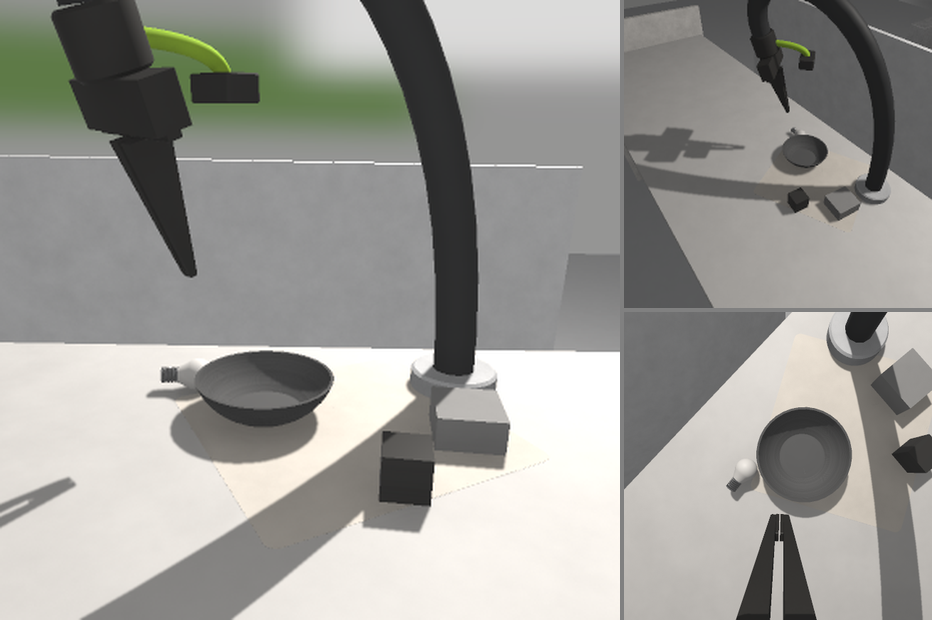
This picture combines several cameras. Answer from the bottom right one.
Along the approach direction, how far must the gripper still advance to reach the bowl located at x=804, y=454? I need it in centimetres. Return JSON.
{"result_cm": 14.7}
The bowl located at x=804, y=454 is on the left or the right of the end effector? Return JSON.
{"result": "right"}
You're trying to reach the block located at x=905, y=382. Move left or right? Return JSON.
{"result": "right"}
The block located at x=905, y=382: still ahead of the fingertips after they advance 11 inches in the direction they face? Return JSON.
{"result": false}
